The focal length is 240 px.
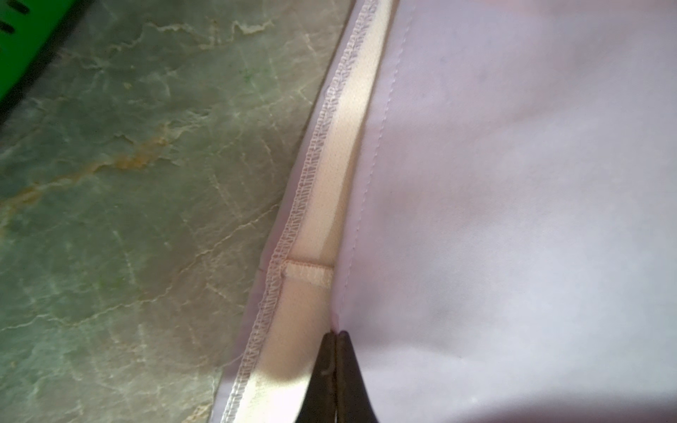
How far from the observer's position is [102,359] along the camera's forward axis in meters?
0.10

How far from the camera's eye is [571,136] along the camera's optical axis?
83mm

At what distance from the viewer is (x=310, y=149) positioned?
9.8cm

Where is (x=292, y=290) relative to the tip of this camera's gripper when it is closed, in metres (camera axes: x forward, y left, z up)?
(0.005, 0.019, 0.018)

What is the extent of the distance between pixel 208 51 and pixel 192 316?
10.2 cm

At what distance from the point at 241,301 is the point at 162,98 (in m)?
0.08

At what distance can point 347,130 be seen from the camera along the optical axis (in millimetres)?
97

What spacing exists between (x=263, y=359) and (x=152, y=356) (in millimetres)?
47

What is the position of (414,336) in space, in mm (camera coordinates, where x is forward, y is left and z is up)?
(98, -32, -49)

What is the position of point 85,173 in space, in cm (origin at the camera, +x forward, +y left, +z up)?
(9.6, 10.1, 1.4)

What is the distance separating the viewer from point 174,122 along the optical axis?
96 millimetres

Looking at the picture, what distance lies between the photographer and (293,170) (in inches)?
3.89

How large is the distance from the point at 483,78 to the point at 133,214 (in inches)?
5.72

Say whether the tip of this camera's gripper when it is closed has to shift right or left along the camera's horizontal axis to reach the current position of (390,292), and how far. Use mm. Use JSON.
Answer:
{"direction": "right", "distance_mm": 22}

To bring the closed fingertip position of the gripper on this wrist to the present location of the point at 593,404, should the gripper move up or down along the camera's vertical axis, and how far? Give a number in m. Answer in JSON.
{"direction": "down", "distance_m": 0.017}

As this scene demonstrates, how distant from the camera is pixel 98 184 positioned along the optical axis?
0.10 metres

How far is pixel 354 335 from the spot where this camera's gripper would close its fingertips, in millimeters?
9

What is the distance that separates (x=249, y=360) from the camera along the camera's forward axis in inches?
4.04

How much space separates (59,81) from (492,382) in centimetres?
20.2

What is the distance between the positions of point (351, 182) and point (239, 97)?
0.06 meters

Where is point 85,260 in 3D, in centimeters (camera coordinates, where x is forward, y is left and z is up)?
(9.8, 10.3, -2.0)

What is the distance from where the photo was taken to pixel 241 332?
0.10m
